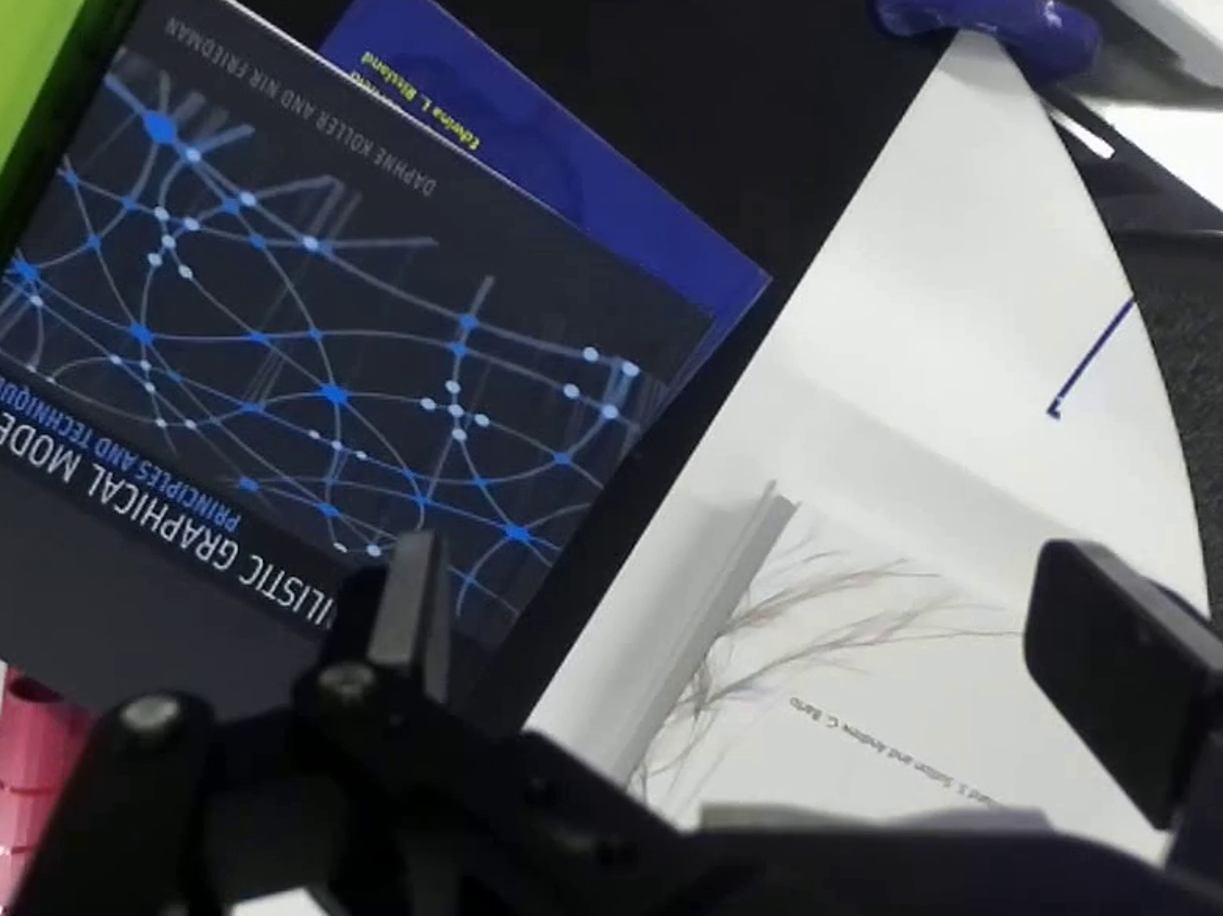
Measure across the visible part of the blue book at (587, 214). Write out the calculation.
Physical size ≈ 18.4 cm
Edges: (345, 12), (728, 331)
Size in pixels = √((728 − 345)² + (331 − 12)²) = 498 px
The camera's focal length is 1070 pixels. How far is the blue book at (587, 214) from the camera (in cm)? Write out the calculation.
Depth = focal length × physical size / size in pixels = 1070 × 18.4 / 498 = 39.5 cm
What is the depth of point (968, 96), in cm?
42.7
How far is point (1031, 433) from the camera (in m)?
0.455
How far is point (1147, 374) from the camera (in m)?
0.451
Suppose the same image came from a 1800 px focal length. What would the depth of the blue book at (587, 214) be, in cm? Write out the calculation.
Depth = focal length × physical size / size in pixels = 1800 × 18.4 / 498 = 66.5 cm
